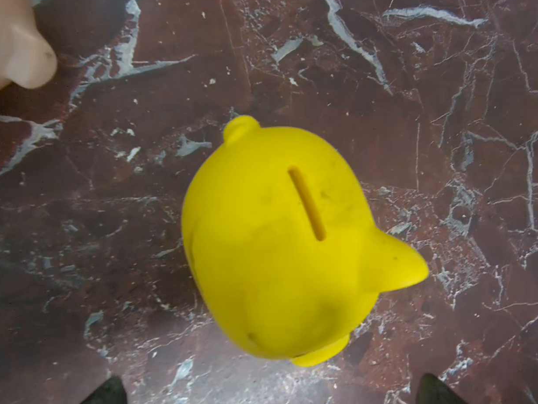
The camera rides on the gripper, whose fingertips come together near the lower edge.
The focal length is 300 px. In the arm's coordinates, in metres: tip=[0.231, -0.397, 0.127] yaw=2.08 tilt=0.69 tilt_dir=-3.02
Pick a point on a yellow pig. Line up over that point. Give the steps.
Yellow pig: pixel (279, 241)
Spot straight below the gripper: (249, 361)
Error right in the picture ≈ 0.008 m
Error up in the picture ≈ 0.046 m
Picture right, in the arm's axes = (cos(yaw), sin(yaw)) = (cos(2.08), sin(2.08)) = (-0.487, 0.873)
Picture up, in the arm's axes = (-sin(yaw), cos(yaw)) = (-0.873, -0.487)
Move = error right * picture right + error up * picture up = 0.008 * (-0.487, 0.873) + 0.046 * (-0.873, -0.487) = (-0.044, -0.015) m
Goal = tip + move = (0.231, -0.397) + (-0.044, -0.015) = (0.187, -0.412) m
Length of the move = sqrt((-0.044)^2 + (-0.015)^2) = 0.046 m
Lined up to begin with (within 0.02 m)? 0.046 >= 0.02, so no
